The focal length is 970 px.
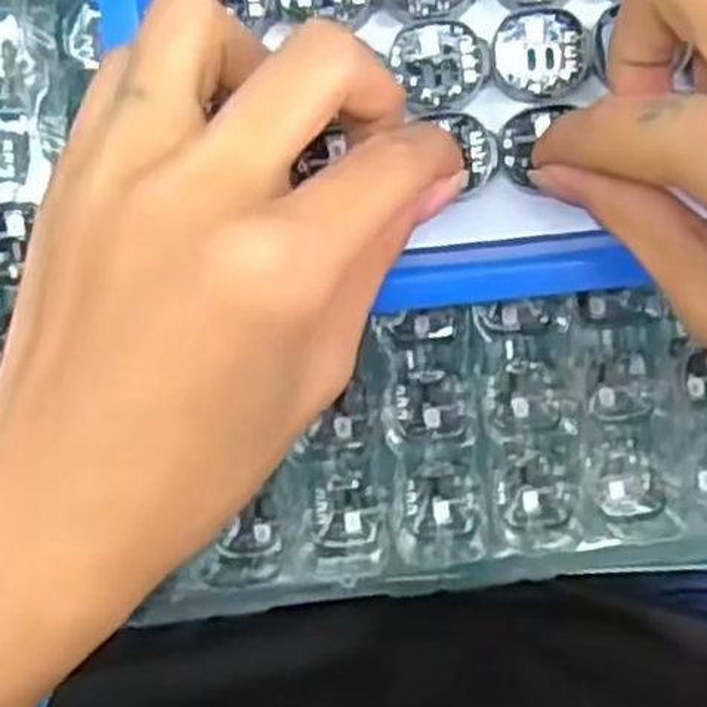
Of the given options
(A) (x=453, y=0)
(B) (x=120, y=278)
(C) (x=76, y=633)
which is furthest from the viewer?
(A) (x=453, y=0)

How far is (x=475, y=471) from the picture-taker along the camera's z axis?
0.336m

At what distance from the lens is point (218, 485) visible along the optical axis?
218 mm

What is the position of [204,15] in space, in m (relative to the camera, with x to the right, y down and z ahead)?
(-0.032, -0.074, 0.211)

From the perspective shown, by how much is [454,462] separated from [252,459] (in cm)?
12.9

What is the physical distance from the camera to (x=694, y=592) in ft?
1.423

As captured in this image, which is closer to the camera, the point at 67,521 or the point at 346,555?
the point at 67,521

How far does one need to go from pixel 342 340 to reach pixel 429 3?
0.107 metres

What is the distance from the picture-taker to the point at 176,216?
197mm

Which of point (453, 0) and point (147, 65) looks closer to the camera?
point (147, 65)

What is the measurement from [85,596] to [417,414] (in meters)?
0.141

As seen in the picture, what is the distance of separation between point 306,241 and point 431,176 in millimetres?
56

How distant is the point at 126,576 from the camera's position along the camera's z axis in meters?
0.224

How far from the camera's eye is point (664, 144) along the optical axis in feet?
0.636

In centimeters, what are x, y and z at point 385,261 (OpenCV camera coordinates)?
(0.8, -2.3, 24.2)

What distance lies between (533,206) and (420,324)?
0.068 metres

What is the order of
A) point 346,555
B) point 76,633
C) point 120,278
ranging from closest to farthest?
point 120,278 < point 76,633 < point 346,555

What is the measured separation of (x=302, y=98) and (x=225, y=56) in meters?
0.024

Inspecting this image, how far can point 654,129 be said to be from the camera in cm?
19.7

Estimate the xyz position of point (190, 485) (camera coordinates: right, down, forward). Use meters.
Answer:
(-0.034, 0.028, 0.215)

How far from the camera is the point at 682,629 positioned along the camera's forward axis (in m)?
0.415

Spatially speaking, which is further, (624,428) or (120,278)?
(624,428)

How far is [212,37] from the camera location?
213mm
